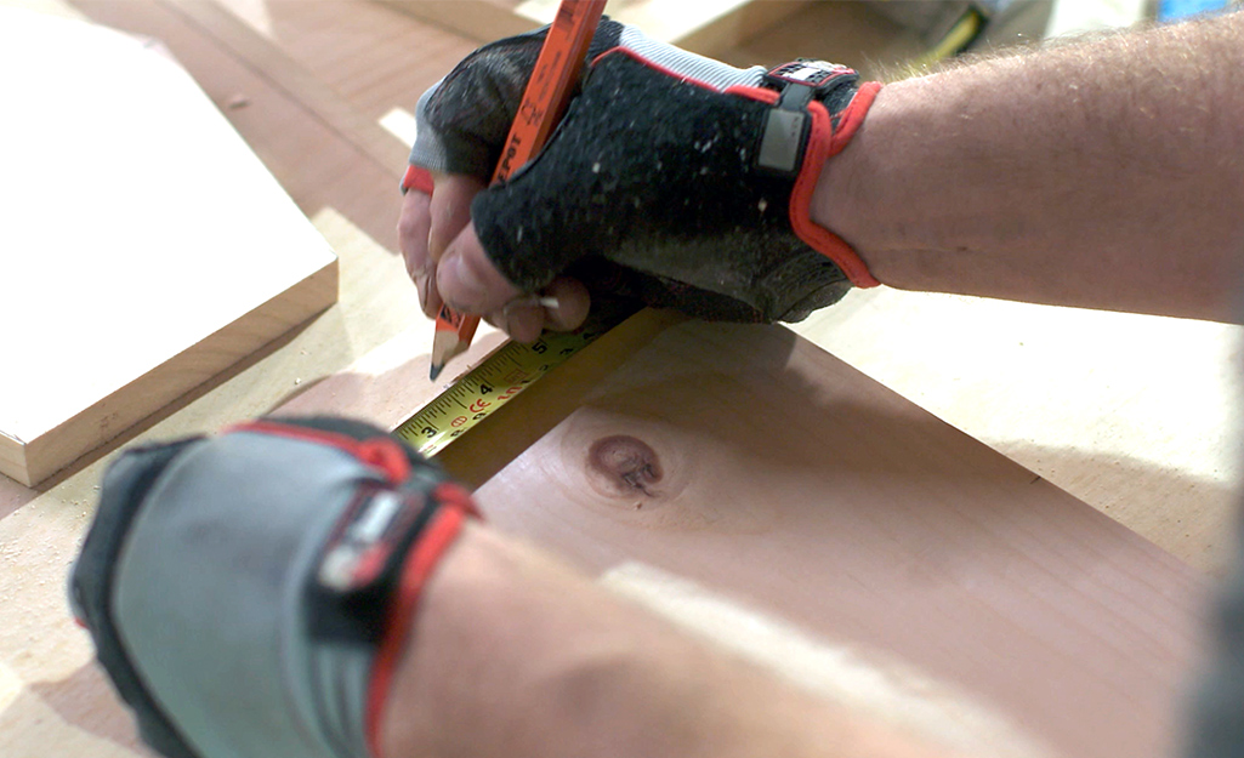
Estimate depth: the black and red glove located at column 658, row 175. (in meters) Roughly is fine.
0.33 meters.

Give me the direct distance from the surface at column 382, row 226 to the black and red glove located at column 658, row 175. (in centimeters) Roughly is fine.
About 17 centimeters.

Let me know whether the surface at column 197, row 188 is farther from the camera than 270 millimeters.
Yes.

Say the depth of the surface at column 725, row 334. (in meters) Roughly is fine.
It's 0.39 meters away.

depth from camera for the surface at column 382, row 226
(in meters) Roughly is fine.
Somewhere near 0.46 meters.

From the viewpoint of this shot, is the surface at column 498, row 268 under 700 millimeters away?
Yes.

